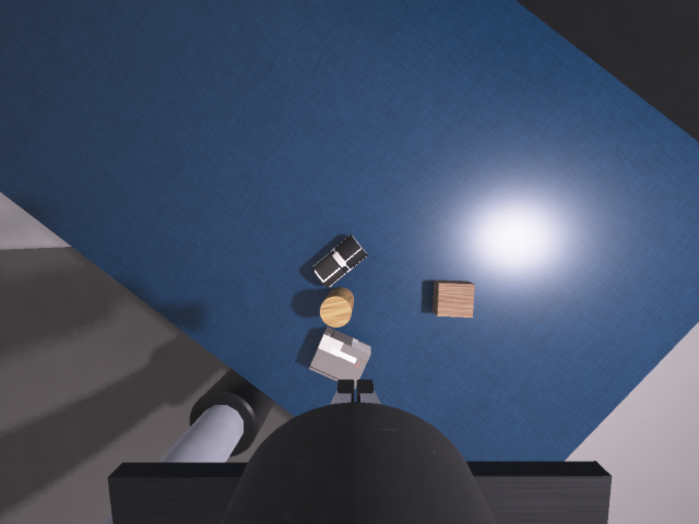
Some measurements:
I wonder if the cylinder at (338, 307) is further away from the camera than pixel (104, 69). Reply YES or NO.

NO.

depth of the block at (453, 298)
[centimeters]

34.0 centimeters.

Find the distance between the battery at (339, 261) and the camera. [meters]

0.336 meters.

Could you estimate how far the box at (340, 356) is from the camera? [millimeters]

348 millimeters.

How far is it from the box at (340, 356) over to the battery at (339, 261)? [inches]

4.4 inches.

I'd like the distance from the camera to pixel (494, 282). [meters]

0.359 meters.

